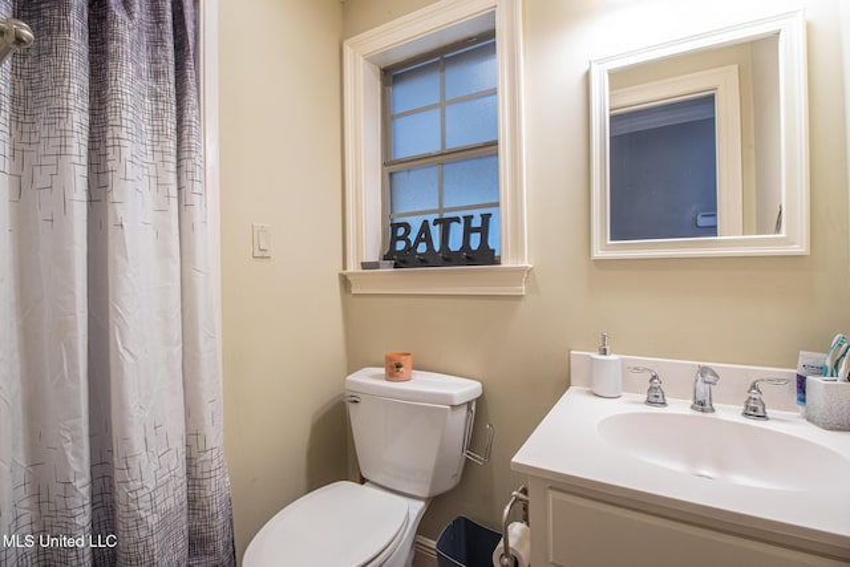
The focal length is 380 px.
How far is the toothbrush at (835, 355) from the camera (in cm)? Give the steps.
Edges: (845, 334), (828, 376)
Real size parallel to the image plane: about 10.2 cm
Apparent size = sqrt((845 - 828)^2 + (376 - 334)^2) = 45 px
Depth = focal length * real size / apparent size = 380 * 10.2 / 45 = 86.1 cm
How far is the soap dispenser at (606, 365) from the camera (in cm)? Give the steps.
Edges: (605, 333), (605, 398)
Real size parallel to the image plane: about 18.1 cm
Apparent size = 398 - 333 = 65 px
Depth = focal length * real size / apparent size = 380 * 18.1 / 65 = 105.8 cm
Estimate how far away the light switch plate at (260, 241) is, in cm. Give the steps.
Edges: (261, 224), (262, 258)
Real size parallel to the image plane: about 11.6 cm
Apparent size = sqrt((262 - 261)^2 + (258 - 224)^2) = 34 px
Depth = focal length * real size / apparent size = 380 * 11.6 / 34 = 129.6 cm
